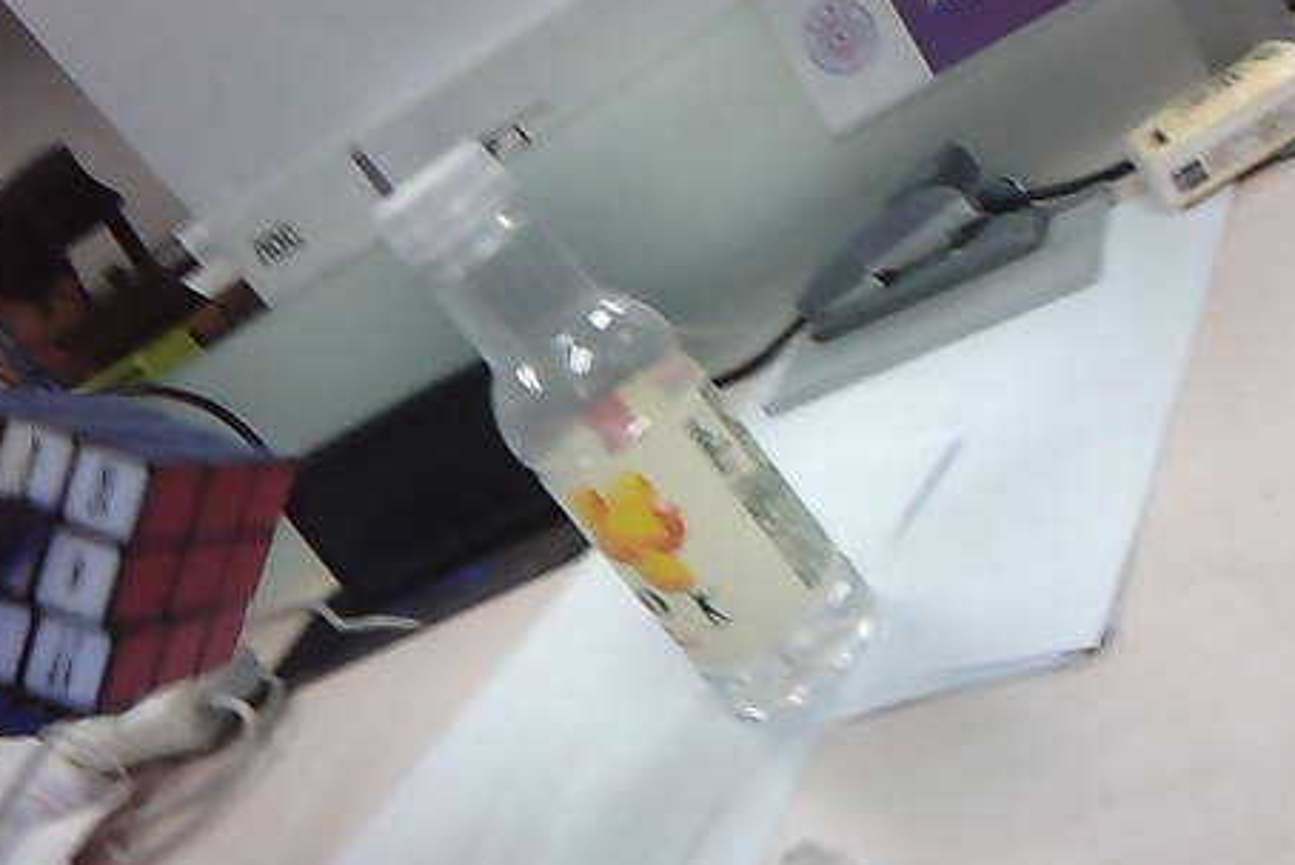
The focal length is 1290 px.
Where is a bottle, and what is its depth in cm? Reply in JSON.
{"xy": [628, 438], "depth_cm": 39.0}
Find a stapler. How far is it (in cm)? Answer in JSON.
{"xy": [939, 232], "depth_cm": 63.4}
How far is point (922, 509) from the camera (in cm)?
48.7
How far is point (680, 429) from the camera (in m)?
0.394
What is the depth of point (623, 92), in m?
0.675
